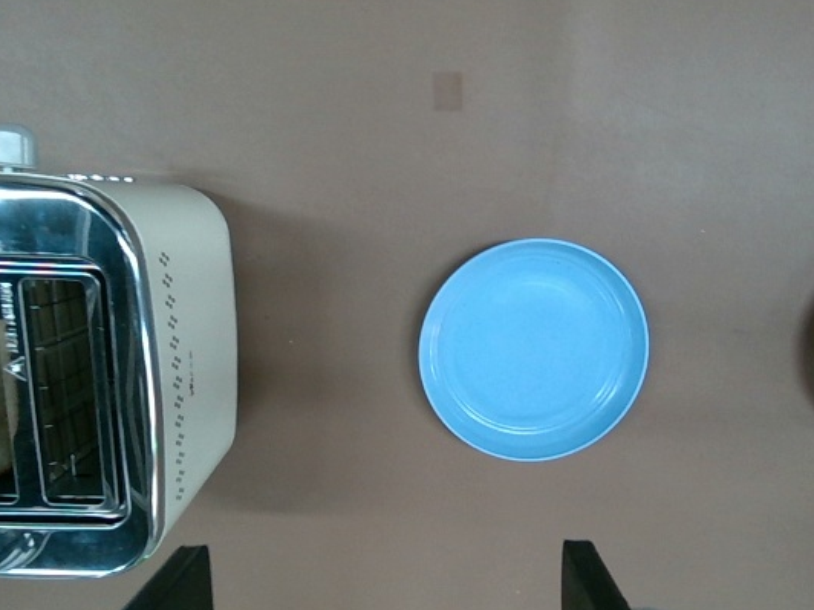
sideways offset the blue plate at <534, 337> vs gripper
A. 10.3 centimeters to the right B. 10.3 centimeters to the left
A
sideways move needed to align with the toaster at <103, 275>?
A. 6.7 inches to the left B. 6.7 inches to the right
A
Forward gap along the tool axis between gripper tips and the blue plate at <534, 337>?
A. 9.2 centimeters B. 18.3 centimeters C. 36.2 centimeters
C
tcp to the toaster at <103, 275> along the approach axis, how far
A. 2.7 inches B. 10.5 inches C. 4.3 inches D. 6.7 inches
D
